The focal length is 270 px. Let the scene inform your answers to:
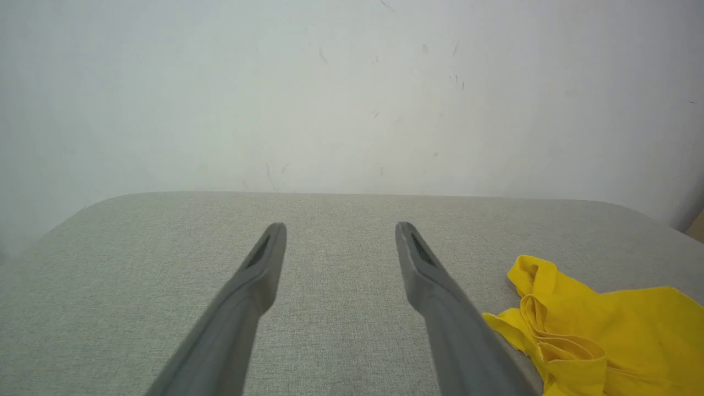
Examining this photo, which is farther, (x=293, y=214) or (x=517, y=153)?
(x=517, y=153)

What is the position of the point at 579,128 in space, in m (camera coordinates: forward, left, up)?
(0.652, -0.564, 0.151)

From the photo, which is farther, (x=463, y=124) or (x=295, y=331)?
(x=463, y=124)

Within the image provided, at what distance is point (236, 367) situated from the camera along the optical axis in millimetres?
60

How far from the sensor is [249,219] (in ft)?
1.279

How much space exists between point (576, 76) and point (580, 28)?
0.099 meters

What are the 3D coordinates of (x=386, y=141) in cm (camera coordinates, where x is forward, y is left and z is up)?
(62.1, -8.2, 11.1)

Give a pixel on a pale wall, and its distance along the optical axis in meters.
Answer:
(330, 99), 0.570 meters

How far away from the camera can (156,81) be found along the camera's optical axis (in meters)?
0.523

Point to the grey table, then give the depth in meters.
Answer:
(138, 285), 0.264 meters

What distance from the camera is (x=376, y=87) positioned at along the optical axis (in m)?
0.567

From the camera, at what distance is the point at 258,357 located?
206mm

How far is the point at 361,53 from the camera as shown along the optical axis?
53.8 centimetres

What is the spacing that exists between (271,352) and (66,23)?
2.223 ft

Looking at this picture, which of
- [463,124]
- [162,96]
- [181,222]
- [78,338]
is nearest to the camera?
[78,338]

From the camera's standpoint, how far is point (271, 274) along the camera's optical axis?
8.1cm

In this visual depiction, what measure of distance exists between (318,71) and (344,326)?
47.6cm

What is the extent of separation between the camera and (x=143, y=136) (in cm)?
56.5

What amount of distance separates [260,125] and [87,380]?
0.482m

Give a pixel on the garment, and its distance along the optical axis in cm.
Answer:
[610, 330], 20.2 cm
